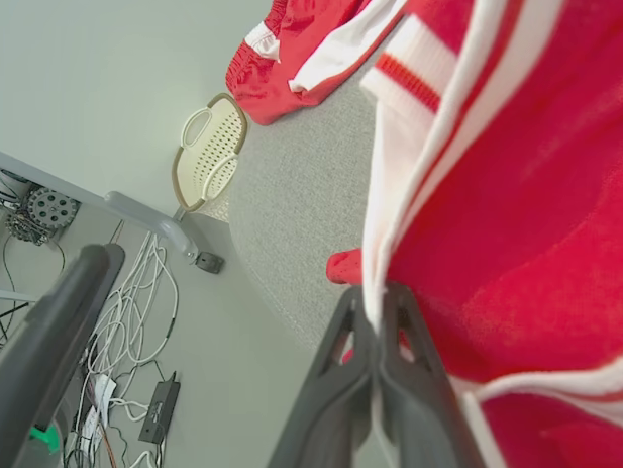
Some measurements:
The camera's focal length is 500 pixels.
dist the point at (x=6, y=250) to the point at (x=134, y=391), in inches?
80.6 in
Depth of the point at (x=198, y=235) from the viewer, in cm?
117.1 cm
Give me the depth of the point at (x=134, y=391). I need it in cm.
117.5 cm
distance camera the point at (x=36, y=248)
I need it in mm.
2408 mm
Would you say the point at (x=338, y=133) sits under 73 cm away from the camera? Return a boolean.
True
